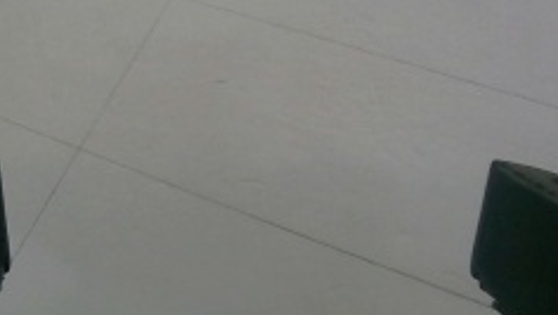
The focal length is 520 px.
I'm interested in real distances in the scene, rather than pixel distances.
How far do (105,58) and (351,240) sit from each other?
5.24 inches

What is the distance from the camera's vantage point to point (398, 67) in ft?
0.786

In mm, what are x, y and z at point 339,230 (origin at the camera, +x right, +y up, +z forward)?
(22, -28, 201)

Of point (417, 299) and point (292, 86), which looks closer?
point (417, 299)

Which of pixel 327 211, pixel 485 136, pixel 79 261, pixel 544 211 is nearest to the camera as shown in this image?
pixel 544 211

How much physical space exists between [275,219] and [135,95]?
3.19 inches

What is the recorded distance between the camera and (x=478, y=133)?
8.96 inches

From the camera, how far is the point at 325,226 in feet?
0.659

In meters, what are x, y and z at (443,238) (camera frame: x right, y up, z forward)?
(0.060, -0.030, 0.204)

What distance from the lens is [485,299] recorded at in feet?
0.638

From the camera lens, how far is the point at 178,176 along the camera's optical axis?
0.204 meters

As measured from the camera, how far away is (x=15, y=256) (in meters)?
0.181

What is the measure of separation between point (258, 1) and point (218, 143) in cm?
8.1

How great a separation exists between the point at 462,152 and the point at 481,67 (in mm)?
46

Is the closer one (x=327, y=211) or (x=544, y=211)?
(x=544, y=211)

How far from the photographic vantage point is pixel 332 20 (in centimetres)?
24.9

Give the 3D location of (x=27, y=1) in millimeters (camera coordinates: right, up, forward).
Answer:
(-124, 78, 238)

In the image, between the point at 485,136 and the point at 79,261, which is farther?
the point at 485,136

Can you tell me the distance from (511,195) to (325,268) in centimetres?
10.7

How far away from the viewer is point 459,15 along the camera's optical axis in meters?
0.257

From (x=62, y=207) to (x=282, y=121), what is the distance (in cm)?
9.7

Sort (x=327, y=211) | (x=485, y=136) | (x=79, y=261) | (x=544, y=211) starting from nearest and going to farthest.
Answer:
(x=544, y=211)
(x=79, y=261)
(x=327, y=211)
(x=485, y=136)

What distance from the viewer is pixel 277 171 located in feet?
0.686
